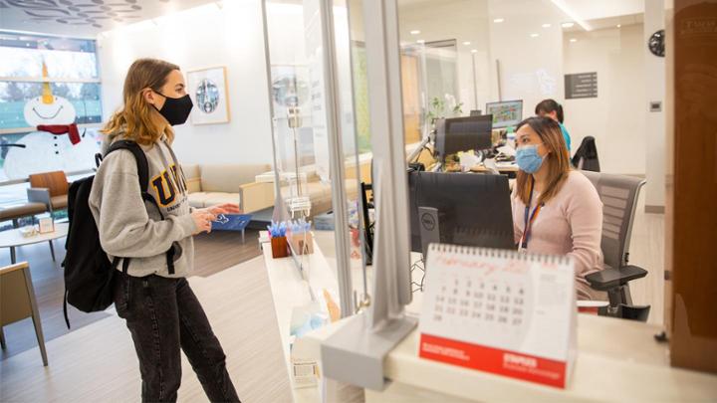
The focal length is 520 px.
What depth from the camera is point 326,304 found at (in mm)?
2279

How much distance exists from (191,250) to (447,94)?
14.0ft

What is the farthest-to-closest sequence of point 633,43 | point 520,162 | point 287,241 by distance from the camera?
point 633,43, point 287,241, point 520,162

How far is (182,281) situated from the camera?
2.08 m

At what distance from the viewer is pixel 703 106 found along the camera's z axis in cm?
66

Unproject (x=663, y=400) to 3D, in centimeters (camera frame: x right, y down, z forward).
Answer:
(38, 25, 65)

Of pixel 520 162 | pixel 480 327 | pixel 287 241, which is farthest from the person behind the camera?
pixel 287 241

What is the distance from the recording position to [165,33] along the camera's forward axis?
8172 mm

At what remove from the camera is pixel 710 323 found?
27.1 inches

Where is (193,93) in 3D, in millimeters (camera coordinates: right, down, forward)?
(-2540, -1673, 7945)

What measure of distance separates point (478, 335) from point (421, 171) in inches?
37.4

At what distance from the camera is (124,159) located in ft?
5.94

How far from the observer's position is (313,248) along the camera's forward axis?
317 centimetres

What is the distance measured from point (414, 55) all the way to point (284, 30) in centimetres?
167

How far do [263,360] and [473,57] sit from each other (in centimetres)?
499

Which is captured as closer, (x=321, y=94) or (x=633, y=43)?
(x=321, y=94)

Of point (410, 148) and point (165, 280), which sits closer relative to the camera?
point (410, 148)

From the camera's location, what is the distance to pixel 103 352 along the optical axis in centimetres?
352

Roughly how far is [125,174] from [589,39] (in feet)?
22.6

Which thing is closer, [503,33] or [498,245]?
[498,245]

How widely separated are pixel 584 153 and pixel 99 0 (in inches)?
234

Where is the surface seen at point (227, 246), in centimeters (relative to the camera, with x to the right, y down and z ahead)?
(-162, 55, 637)

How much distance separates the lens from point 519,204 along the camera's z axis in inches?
65.3
